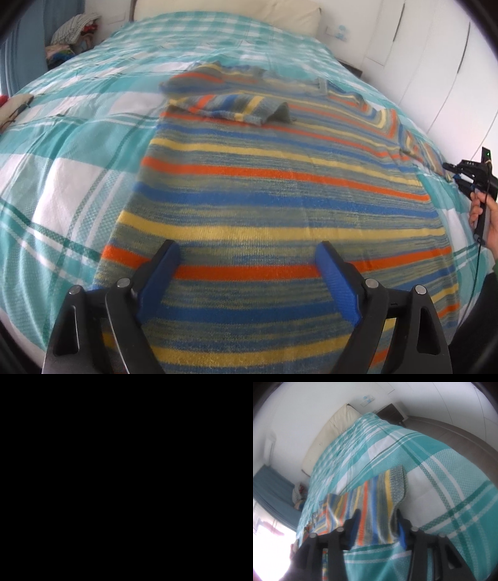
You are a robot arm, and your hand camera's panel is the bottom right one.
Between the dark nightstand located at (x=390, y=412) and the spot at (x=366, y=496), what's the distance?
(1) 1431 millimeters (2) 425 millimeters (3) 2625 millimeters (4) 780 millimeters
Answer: 1
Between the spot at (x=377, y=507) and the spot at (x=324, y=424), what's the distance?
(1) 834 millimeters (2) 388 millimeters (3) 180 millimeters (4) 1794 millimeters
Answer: 4
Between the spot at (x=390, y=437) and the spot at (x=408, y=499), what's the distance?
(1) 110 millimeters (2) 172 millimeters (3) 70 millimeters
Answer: 2
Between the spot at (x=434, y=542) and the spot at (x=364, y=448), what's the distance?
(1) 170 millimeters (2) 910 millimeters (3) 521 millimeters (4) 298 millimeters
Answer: 4
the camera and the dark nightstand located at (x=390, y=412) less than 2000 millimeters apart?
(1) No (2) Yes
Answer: 2
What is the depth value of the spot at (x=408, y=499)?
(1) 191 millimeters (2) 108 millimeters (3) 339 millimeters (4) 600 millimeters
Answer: 2
